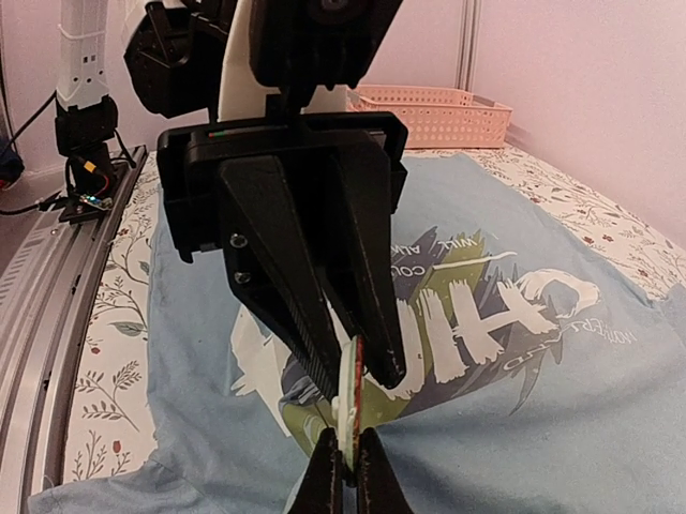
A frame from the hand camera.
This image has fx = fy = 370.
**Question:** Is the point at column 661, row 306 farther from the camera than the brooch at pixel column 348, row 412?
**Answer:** yes

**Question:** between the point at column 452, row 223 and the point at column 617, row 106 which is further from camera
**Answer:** point at column 617, row 106

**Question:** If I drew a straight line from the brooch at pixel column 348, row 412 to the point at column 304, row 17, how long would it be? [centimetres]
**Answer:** 10.0

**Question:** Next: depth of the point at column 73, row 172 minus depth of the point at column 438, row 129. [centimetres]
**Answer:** -19.3

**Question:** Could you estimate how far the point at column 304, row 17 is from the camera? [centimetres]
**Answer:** 7.9

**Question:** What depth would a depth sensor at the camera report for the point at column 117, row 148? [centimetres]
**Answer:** 61.4

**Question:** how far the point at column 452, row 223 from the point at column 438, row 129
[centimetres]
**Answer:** 27.8

